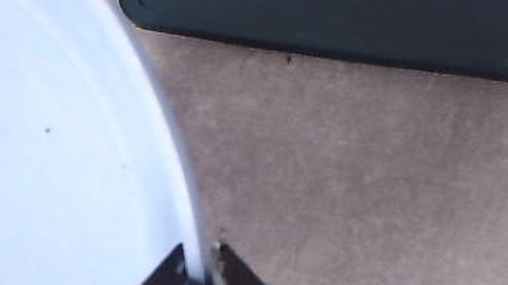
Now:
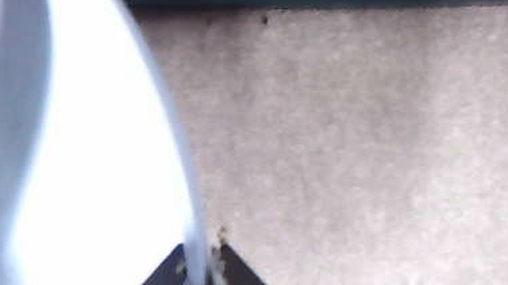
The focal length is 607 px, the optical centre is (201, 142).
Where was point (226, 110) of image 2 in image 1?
[250, 110]
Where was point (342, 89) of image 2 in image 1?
[331, 107]
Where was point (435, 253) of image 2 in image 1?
[374, 213]
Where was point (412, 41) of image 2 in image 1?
[379, 84]
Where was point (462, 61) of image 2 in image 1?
[406, 100]
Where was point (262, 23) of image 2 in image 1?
[286, 61]
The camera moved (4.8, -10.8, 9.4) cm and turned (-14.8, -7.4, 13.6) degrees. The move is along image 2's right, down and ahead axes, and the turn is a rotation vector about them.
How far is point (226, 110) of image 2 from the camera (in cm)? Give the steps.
Same point in image 1: (250, 110)
Lens distortion: small
With the camera's turn undone = (250, 110) rotated by (14.8, 7.4, -13.6) degrees = (305, -75)
Disparity in y = -75 - 110 = -185 px
Pixels from centre = -75 - 142 = -217 px
Depth = (focal length * move down - pixels from centre * move ahead) / disparity = (607 * (-10.8) - (-217) * 9.4) / (-185) = (-6555.6 - (-2039.8)) / (-185) = -4515.8 / (-185) = 24.4 cm
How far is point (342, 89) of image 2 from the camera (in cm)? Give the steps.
Same point in image 1: (331, 107)
Lens distortion: small
With the camera's turn undone = (331, 107) rotated by (14.8, 7.4, -13.6) degrees = (393, -103)
Disparity in y = -103 - 89 = -192 px
Pixels from centre = -103 - 142 = -245 px
Depth = (focal length * move down - pixels from centre * move ahead) / disparity = (607 * (-10.8) - (-245) * 9.4) / (-192) = (-6555.6 - (-2303)) / (-192) = -4252.6 / (-192) = 22.1 cm
